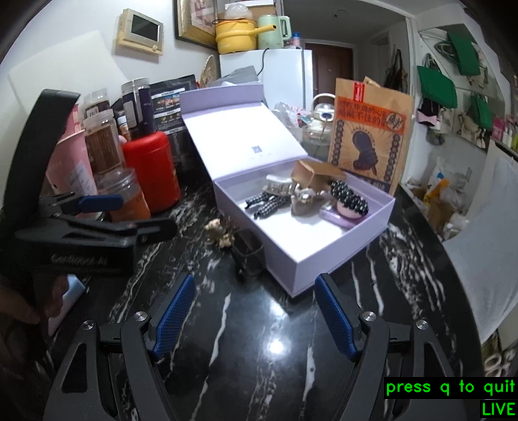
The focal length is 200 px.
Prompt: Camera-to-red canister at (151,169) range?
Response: 13 inches

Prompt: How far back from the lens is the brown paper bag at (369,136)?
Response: 12 inches

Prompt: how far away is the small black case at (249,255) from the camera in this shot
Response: 9 inches

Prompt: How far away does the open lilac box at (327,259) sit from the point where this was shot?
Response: 8 inches

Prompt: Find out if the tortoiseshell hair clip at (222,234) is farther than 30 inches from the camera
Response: no

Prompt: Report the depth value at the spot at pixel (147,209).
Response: 13 inches

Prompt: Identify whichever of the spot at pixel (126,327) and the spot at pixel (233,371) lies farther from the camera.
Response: the spot at pixel (233,371)

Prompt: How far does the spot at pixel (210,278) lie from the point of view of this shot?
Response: 10 inches

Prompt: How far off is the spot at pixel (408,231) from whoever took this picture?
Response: 11 inches

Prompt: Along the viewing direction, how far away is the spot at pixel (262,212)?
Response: 13 inches

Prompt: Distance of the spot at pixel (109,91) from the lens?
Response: 13 inches

